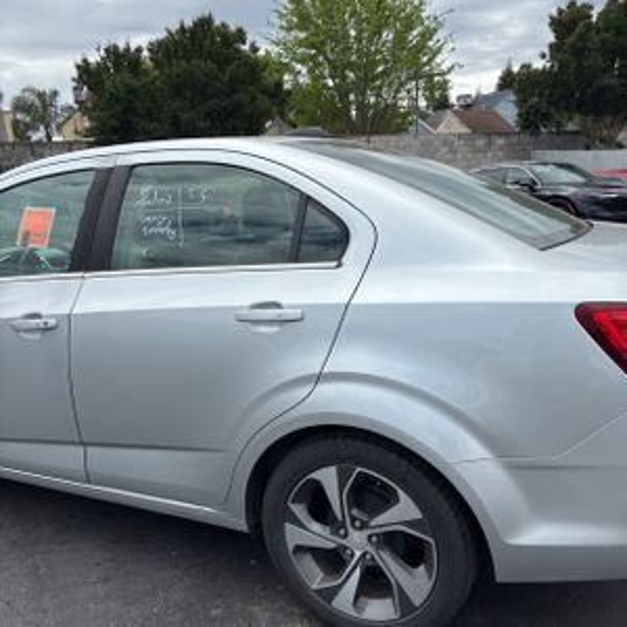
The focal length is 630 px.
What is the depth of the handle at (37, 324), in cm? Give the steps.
Endpoints: (11, 325), (58, 322)
Physical size: about 15.9 cm
Size in pixels = sqrt((58 - 11)^2 + (325 - 322)^2) = 47 px
Distance = focal length * physical size / size in pixels = 630 * 15.9 / 47 = 213.1 cm
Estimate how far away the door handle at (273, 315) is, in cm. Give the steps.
Endpoints: (234, 314), (303, 314)
Physical size: about 19.1 cm
Size in pixels = 303 - 234 = 69 px
Distance = focal length * physical size / size in pixels = 630 * 19.1 / 69 = 174.4 cm
